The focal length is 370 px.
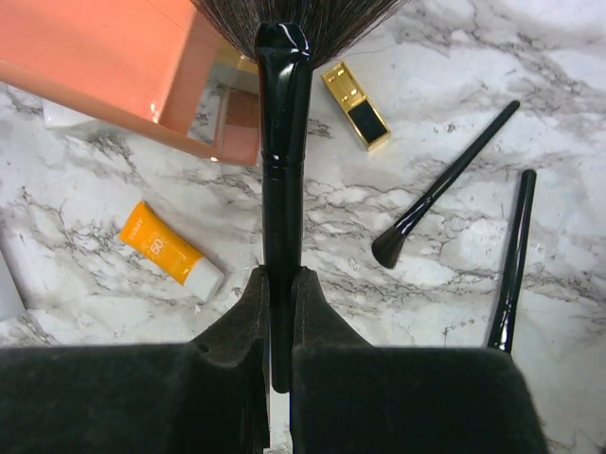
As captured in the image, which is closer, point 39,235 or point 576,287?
point 576,287

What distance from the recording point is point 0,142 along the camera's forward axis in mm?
406

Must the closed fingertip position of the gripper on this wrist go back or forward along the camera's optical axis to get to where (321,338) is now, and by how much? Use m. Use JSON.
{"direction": "back", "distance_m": 0.069}

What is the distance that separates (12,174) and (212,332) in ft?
1.47

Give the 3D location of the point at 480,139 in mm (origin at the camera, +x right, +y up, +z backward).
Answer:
(146, 76, -309)

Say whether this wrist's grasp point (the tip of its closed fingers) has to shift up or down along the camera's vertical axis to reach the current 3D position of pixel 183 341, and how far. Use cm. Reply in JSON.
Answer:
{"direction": "down", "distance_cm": 9.3}

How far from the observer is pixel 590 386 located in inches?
12.00

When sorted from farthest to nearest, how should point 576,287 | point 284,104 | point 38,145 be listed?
point 38,145
point 576,287
point 284,104

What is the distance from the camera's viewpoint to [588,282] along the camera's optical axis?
303 mm

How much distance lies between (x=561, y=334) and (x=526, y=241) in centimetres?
8.4

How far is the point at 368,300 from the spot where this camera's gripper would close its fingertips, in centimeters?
20.3

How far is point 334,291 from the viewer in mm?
342

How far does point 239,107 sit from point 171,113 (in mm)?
205

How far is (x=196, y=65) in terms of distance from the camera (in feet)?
0.52

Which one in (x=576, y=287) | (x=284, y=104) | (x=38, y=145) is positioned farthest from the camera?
(x=38, y=145)

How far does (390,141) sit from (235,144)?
143 mm

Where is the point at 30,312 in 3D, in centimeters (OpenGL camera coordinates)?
(-30.4, -9.2, -40.5)

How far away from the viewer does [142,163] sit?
37.4 cm

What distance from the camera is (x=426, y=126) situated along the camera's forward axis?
0.32 meters

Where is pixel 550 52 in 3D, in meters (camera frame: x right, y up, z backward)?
(0.203, 0.147, -0.304)

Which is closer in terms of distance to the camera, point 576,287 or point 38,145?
point 576,287

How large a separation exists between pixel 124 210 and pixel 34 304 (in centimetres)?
15.4

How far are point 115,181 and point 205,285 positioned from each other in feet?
0.49

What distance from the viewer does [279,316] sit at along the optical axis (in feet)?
0.44

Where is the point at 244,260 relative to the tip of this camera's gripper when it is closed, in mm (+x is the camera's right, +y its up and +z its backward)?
(-53, -10, -208)

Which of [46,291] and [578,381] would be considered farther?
[46,291]

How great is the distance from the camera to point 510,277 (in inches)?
12.05
